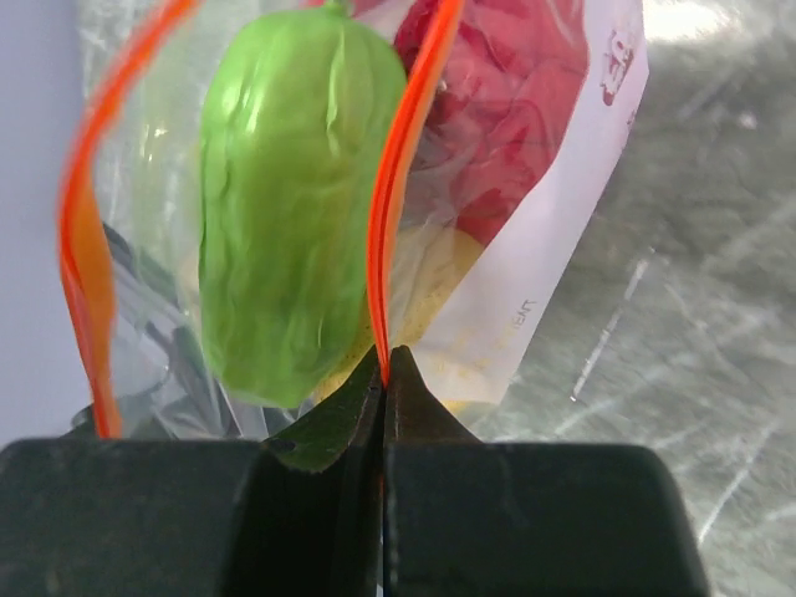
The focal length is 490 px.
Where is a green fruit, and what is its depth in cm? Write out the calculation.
Position in the image: (307, 86)
Endpoints: (202, 184), (367, 216)
Span in pixels = √((367 - 202)² + (216 - 184)²) = 168 px
True span ≈ 3.8 cm
Depth = focal length × true span / span in pixels = 490 × 3.8 / 168 = 11.1 cm
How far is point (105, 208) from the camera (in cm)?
50.3
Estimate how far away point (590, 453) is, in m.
0.034
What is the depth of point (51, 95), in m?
0.460
